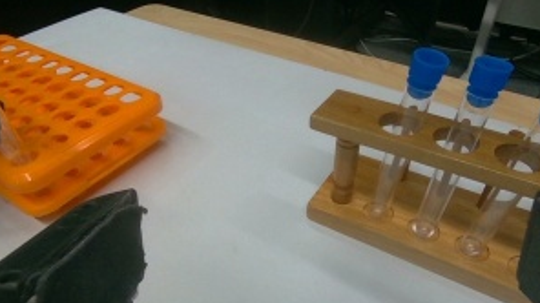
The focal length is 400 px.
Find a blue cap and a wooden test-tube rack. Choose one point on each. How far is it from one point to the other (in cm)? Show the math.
Blue cap: pixel (427, 68), depth: about 17.7 cm
Wooden test-tube rack: pixel (353, 115), depth: about 21.7 cm
Difference across the image: about 3.1 cm
Depth difference = 21.7 - 17.7 = 4.0 cm
Distance = sqrt(difference across the image^2 + depth difference^2) = sqrt(3.1^2 + 4.0^2) = 5.1 cm
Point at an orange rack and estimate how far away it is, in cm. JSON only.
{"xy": [86, 123], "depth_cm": 29.1}
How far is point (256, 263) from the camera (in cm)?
25.0
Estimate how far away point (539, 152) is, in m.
0.18
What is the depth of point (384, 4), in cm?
202.6
